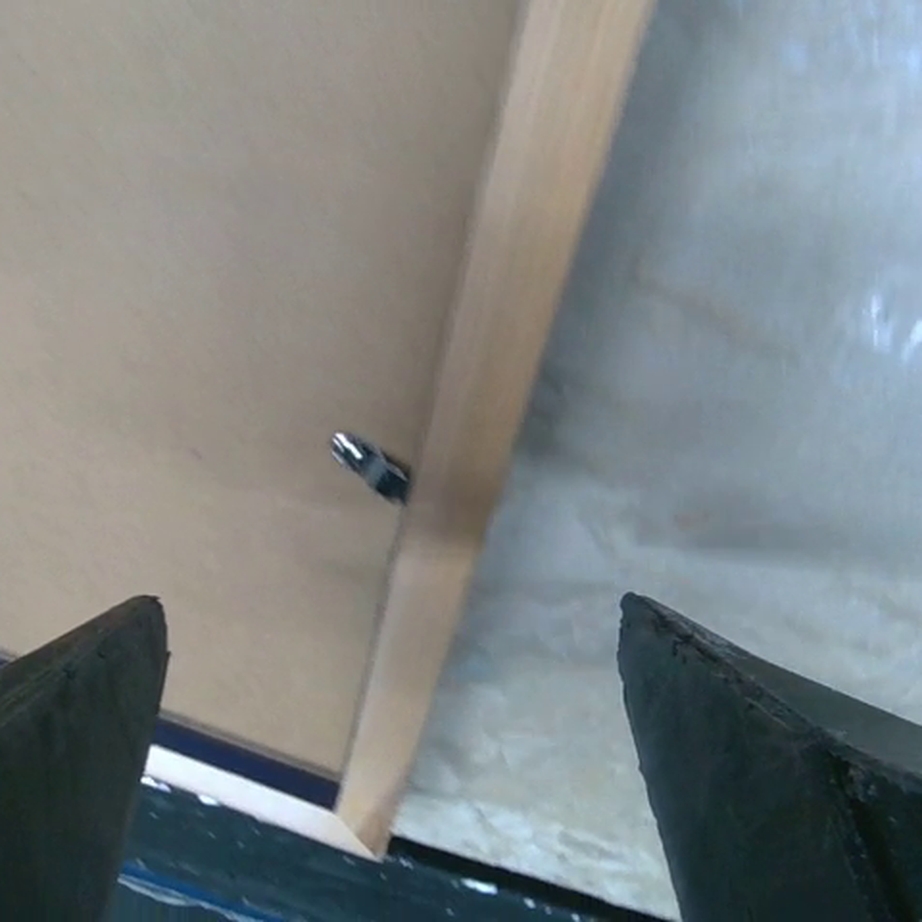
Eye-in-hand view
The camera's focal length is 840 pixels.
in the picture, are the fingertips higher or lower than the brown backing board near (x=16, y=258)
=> Lower.
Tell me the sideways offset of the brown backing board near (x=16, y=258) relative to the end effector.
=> Left 2.9 inches.
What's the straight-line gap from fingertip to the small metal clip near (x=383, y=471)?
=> 1.2 inches.
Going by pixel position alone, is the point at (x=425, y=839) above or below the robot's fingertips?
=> Below.
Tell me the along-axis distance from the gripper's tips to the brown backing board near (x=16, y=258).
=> 2.4 inches.
